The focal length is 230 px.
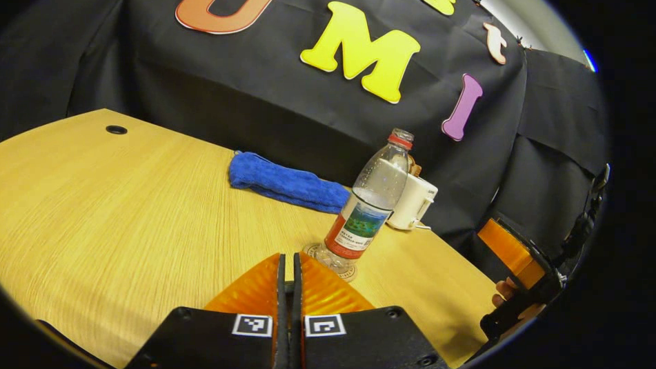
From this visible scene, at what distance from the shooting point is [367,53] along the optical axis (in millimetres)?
546

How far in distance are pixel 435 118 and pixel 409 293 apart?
647 mm

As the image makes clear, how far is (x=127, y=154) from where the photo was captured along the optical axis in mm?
271

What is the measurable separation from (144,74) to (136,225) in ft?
1.71

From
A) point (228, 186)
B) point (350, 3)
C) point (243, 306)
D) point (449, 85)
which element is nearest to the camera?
point (243, 306)

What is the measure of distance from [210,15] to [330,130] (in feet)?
1.74

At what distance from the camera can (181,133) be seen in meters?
0.49

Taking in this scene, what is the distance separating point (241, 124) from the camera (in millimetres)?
523

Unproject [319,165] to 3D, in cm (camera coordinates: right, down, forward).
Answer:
(-2.6, -6.2, 64.6)

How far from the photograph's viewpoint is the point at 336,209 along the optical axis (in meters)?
0.49

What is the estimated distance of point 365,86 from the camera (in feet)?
1.92

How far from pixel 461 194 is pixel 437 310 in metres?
0.69

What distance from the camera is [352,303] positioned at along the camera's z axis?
92 mm

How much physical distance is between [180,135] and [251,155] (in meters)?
0.23

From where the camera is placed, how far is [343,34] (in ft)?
1.66

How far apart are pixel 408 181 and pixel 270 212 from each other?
0.34 meters

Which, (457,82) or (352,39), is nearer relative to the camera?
(352,39)

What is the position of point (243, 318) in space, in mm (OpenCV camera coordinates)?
(-29, 60, 66)

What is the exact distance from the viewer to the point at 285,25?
454mm

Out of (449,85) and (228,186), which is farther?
(449,85)

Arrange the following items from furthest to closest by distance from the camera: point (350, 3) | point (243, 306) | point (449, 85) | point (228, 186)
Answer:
1. point (449, 85)
2. point (350, 3)
3. point (228, 186)
4. point (243, 306)

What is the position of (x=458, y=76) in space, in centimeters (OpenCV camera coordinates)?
(53.3, -44.9, 64.9)

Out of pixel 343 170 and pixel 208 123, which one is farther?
pixel 343 170
